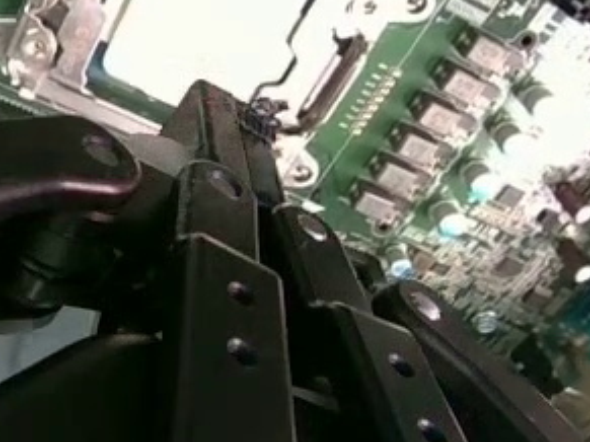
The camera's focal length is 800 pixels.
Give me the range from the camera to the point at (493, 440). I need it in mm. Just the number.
108
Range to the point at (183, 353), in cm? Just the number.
8
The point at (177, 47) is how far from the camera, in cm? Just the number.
20
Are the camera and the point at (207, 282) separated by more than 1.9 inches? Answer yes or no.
yes
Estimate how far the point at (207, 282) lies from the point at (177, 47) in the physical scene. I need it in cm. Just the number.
12
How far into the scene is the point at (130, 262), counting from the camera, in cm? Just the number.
11
